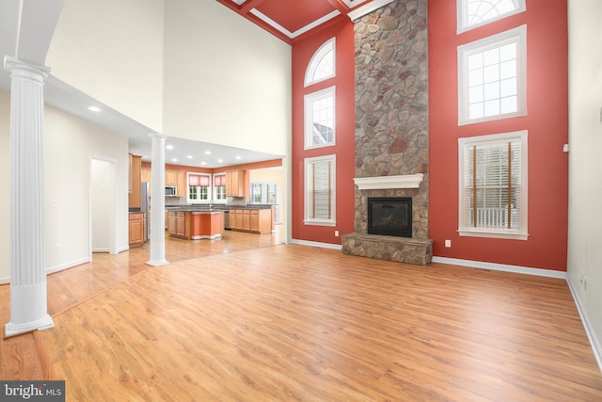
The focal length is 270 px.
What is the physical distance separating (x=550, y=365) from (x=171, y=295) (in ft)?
12.7

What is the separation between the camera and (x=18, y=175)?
8.33 ft

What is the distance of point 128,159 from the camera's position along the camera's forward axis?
677 cm

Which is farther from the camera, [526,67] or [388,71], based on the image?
[388,71]

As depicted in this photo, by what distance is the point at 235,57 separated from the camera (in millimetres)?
6508

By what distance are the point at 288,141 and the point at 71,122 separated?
4826mm

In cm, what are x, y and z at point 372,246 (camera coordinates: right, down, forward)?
(153, 96, 581)

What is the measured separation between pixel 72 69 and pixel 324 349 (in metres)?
4.13

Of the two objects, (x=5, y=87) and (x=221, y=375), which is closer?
(x=221, y=375)

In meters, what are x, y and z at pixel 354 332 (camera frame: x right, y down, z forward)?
(0.49, 1.22, 2.53)

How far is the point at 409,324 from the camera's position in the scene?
2.70 metres

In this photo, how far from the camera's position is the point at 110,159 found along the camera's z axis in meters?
5.93

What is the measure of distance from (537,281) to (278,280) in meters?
3.90

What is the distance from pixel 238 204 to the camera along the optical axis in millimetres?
11578

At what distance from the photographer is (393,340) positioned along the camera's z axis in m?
2.39

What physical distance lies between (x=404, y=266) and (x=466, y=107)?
3182 millimetres

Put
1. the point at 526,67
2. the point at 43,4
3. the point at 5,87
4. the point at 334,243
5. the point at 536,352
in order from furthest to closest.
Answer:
the point at 334,243 → the point at 526,67 → the point at 5,87 → the point at 536,352 → the point at 43,4

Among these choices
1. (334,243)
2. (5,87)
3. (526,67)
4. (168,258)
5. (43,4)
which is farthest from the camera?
(334,243)

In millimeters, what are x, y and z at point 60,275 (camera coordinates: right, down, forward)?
(-3972, 1228, 4516)

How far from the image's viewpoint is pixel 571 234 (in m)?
3.80

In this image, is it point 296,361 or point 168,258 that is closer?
point 296,361

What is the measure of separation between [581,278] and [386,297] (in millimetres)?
2037

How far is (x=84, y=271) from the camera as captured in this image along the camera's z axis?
4738 mm
